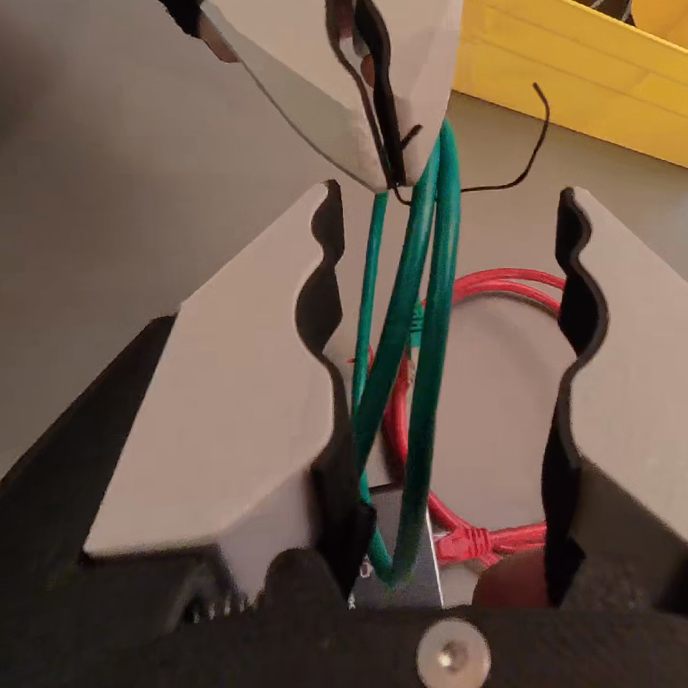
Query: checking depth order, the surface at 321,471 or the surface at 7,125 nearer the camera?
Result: surface at 321,471
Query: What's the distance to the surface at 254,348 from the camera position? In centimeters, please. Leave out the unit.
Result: 9.1
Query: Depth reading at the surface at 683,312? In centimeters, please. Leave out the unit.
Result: 8.6
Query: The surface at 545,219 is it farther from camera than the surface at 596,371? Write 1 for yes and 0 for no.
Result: 1
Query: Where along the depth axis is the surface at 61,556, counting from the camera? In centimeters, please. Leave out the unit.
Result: 7.1
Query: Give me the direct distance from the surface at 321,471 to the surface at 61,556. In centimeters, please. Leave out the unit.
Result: 2.6
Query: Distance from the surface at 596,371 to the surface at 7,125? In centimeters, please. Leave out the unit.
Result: 31.1
